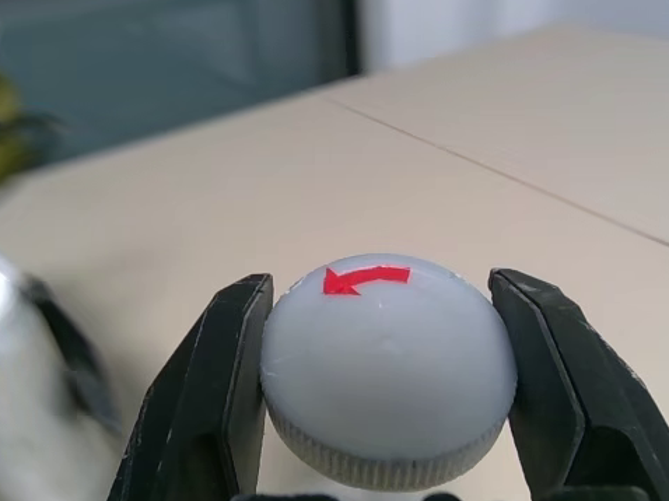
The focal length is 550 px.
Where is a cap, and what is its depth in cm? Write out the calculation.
Location: (388, 363)
Endpoints: (261, 372), (515, 372)
Size in the image = 515 - 261 = 254 px
Actual size ≈ 4.9 cm
Depth = focal length · actual size / size in the image = 550 · 4.9 / 254 = 10.6 cm
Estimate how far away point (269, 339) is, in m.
0.111
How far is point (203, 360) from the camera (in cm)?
9.4
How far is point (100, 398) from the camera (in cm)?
24.3
